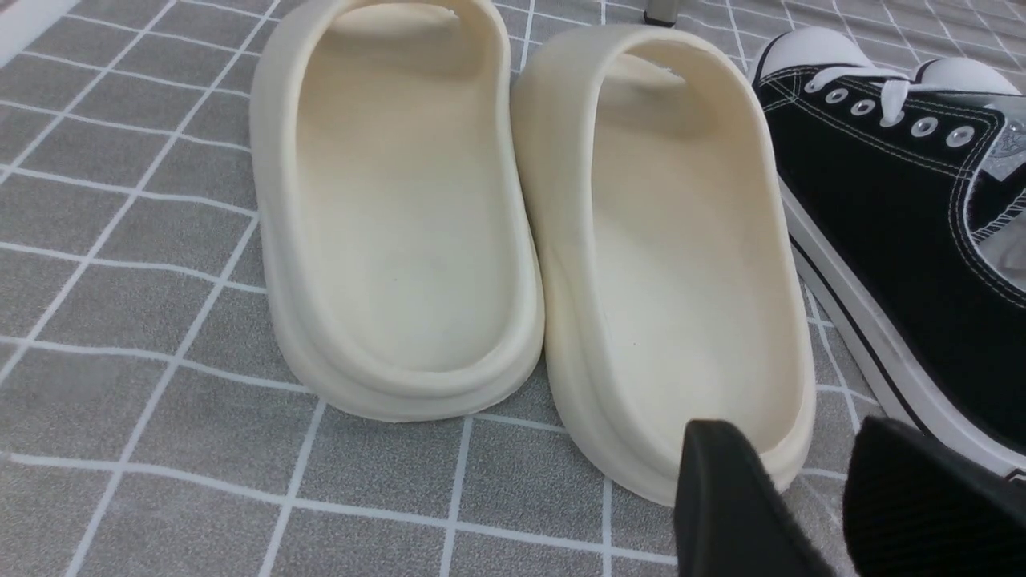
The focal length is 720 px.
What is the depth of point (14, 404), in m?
0.22
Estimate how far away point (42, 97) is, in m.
0.32
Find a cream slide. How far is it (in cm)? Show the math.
Pixel: (404, 285)
Edges: (260, 224), (520, 190)
Size in the image = √((520 − 260)² + (224 − 190)²) = 262 px
True size ≈ 9.4 cm
Depth = focal length × true size ÷ size in the image = 720 × 9.4 ÷ 262 = 25.8 cm
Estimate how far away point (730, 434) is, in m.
0.11
